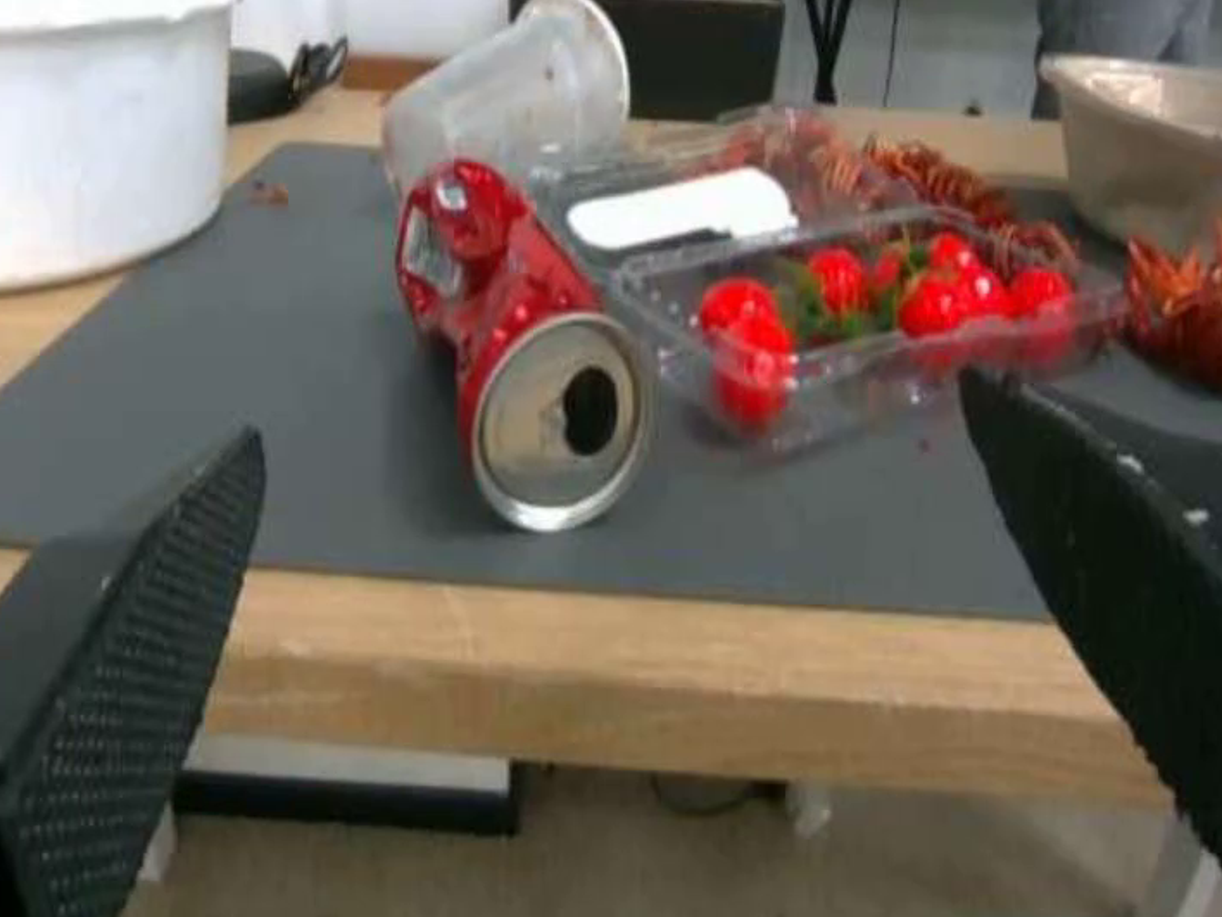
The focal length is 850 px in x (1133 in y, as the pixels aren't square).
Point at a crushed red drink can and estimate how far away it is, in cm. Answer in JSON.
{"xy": [551, 379], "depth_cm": 23.5}
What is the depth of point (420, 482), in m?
0.266
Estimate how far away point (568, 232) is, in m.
0.394
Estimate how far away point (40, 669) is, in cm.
7.5
